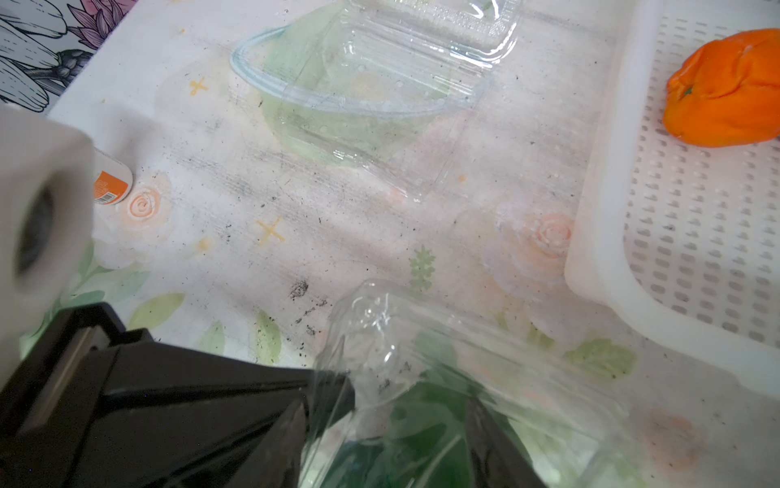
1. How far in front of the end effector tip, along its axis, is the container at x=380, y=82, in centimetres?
Around 24.8 cm.
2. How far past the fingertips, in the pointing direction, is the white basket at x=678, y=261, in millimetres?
Around 118 mm.
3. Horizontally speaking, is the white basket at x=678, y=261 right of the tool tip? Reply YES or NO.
YES.
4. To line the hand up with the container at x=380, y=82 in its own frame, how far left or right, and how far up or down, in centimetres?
0.5 cm left / 10.9 cm up.
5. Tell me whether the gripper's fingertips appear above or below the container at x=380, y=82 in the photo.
Below.
